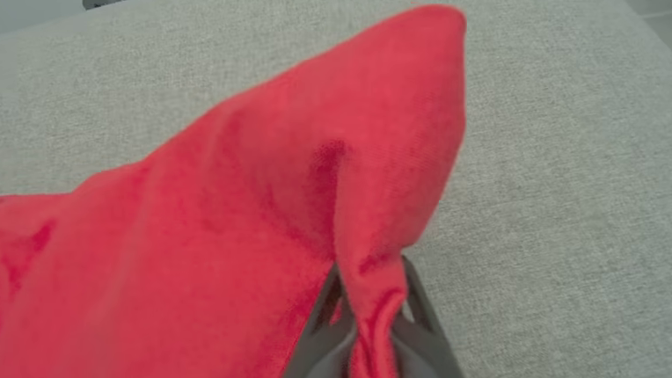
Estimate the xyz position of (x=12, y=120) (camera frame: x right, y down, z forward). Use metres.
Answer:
(-0.183, -0.038, 0.253)

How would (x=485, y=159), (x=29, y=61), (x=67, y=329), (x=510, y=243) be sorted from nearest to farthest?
(x=67, y=329)
(x=510, y=243)
(x=485, y=159)
(x=29, y=61)

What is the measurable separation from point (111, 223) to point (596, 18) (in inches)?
11.57

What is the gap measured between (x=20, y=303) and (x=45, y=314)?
14mm

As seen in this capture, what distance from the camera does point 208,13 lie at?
29.9 centimetres

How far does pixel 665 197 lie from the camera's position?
0.632ft

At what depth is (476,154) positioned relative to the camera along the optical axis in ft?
0.701

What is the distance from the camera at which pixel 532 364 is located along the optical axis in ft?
0.515

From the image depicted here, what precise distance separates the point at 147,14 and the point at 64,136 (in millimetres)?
111

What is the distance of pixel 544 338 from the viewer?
162mm

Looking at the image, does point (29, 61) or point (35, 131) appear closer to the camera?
point (35, 131)

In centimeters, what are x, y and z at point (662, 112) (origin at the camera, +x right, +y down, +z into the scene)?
(17.1, -4.0, 22.2)

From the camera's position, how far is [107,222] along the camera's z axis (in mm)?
167

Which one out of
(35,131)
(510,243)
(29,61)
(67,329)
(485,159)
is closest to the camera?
(67,329)

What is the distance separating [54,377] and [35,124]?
160 mm

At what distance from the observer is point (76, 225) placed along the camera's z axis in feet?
0.562

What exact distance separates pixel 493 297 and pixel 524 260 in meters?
0.023

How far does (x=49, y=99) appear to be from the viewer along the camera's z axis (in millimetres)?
261

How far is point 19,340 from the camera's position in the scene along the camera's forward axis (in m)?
0.157

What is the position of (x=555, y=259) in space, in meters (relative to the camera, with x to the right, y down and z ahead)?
(0.094, 0.030, 0.180)

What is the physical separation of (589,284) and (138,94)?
0.821 feet

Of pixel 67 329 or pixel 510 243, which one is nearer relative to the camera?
pixel 67 329

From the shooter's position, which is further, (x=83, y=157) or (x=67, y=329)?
(x=83, y=157)
